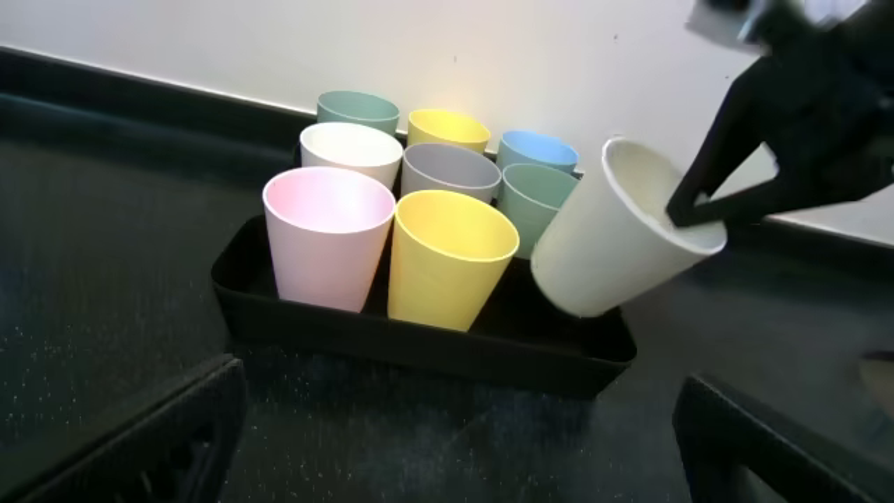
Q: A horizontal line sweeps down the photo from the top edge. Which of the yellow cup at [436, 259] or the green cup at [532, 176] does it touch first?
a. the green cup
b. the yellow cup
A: a
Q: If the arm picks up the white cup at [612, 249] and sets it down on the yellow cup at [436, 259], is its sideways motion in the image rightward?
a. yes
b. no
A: b
